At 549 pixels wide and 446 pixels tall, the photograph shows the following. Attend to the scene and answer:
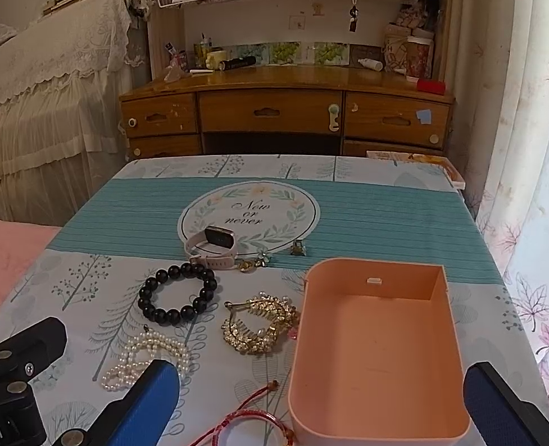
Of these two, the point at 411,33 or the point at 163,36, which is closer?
the point at 411,33

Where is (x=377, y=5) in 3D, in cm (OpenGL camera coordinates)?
(40.7, 97.9, -125.4)

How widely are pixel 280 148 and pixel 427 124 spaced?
1.623 feet

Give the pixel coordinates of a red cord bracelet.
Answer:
(253,438)

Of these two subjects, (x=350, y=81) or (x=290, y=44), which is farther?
(x=290, y=44)

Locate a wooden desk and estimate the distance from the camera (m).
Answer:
(290, 109), 1.082 m

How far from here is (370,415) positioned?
0.761 feet

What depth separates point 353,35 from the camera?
135.5 centimetres

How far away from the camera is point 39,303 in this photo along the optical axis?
37.0cm

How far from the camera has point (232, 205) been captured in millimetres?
524

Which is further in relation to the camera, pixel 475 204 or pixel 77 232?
pixel 475 204

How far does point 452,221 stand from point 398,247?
0.381 ft

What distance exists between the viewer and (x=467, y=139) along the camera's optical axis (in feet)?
3.147

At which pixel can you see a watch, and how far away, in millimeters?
(217, 244), 438 millimeters

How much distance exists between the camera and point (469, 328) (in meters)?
0.292

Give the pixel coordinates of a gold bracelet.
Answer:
(260, 324)

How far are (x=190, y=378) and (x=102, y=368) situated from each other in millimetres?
97

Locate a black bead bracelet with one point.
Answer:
(178, 292)

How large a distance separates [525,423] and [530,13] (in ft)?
2.515

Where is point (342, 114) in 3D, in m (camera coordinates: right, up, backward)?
(0.207, 0.349, -1.046)

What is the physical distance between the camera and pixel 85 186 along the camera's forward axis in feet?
4.238

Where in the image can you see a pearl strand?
[145, 355]

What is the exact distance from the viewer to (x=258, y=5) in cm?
137.8
